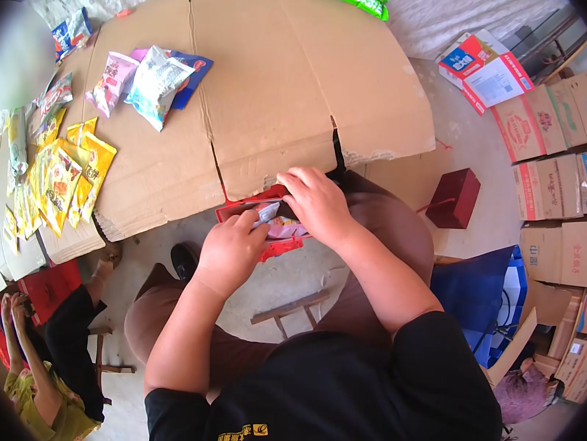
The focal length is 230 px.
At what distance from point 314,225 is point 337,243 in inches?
1.83

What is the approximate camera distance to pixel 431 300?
0.327m

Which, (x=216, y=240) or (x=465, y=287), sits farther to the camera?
(x=465, y=287)

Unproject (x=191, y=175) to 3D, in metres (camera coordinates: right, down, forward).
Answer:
(-0.175, -0.076, 0.356)

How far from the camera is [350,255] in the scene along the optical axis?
0.352 metres

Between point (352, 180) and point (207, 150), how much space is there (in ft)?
1.416

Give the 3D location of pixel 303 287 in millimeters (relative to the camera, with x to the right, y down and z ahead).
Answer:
(40, 261, 859)

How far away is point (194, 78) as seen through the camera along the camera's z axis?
12.67 inches

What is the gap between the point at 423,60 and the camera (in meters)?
0.965

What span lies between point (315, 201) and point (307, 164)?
11.4 centimetres

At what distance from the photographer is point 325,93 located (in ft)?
1.274

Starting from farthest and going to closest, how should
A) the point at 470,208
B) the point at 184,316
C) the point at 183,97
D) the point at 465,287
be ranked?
the point at 470,208
the point at 465,287
the point at 183,97
the point at 184,316

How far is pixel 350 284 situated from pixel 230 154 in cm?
36.9

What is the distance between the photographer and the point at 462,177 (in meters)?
0.797

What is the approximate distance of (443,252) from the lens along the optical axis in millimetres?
1000

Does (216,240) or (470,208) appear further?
(470,208)

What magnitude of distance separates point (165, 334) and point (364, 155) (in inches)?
19.24

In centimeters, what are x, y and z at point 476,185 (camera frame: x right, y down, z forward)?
(84.0, -15.1, 77.6)

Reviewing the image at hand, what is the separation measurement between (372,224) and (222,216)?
300 mm

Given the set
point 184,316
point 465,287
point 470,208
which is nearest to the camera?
point 184,316

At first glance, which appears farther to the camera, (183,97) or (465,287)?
(465,287)

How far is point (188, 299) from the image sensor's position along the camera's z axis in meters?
0.293

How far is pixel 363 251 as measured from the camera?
1.126ft
